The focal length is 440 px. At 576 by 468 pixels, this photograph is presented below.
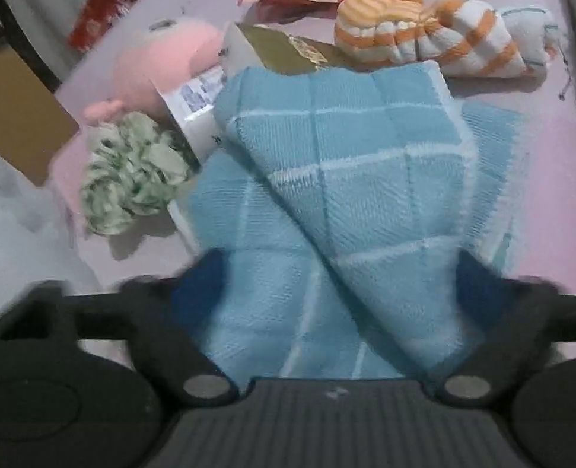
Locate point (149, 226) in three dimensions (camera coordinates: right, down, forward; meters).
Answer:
(-0.095, -0.003, 0.292)

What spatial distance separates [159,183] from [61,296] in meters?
0.17

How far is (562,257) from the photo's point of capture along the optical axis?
153 mm

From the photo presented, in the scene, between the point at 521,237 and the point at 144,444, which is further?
the point at 521,237

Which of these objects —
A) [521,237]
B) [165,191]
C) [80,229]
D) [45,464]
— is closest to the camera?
[45,464]

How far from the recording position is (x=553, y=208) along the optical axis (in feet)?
0.54

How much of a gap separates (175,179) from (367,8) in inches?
6.06

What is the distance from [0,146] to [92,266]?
6.61 inches

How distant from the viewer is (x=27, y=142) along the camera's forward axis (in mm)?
372

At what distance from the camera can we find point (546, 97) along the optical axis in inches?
7.61

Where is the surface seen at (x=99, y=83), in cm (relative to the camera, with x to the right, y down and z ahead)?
(-26.8, -19.8, 54.9)

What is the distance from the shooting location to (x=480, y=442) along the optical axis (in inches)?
1.93

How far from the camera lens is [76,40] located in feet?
4.24

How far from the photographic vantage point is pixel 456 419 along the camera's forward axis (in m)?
0.06

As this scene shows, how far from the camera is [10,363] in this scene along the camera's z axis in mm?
63

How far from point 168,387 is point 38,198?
29.3 cm

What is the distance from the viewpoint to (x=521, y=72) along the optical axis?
0.644 feet

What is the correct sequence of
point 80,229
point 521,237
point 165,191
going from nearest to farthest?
1. point 521,237
2. point 165,191
3. point 80,229

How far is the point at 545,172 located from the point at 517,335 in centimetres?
13.7

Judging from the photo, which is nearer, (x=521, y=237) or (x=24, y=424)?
(x=24, y=424)

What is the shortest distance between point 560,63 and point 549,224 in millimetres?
108

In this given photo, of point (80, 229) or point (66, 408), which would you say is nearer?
point (66, 408)

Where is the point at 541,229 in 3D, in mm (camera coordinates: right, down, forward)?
(106, 1, 163)
